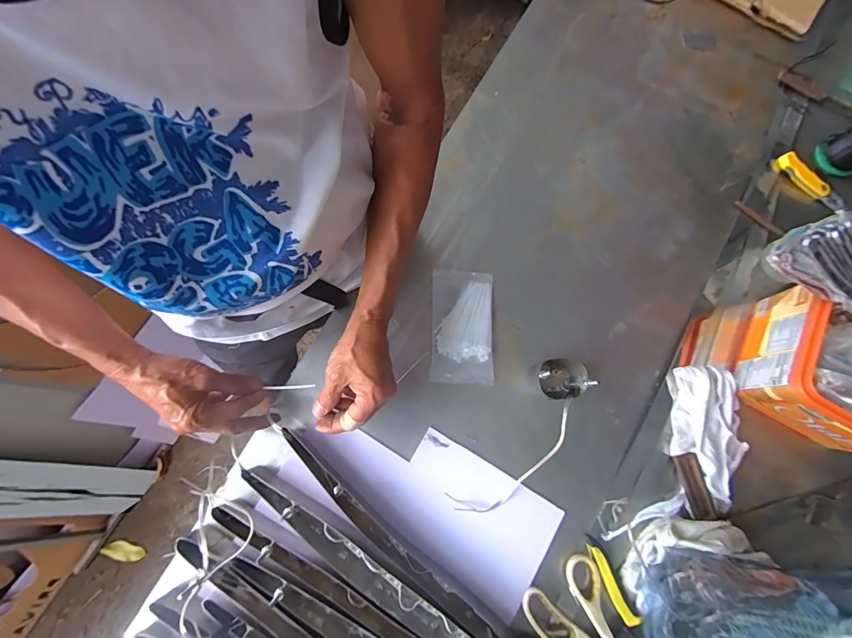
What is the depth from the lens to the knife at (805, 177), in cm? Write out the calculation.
Edge pixels: (779, 155), (839, 211)
Real size parallel to the image plane ≈ 13.1 cm
Size in the image = √((839 − 779)² + (211 − 155)²) = 82 px
Focal length ≈ 370 px
Distance = focal length × real size / size in the image = 370 × 13.1 / 82 = 59.1 cm
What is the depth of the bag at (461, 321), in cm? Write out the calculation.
Edge pixels: (464, 271), (461, 383)
Real size parallel to the image plane ≈ 15.7 cm
Size in the image = √((464 − 461)² + (383 − 271)²) = 112 px
Distance = focal length × real size / size in the image = 370 × 15.7 / 112 = 51.9 cm
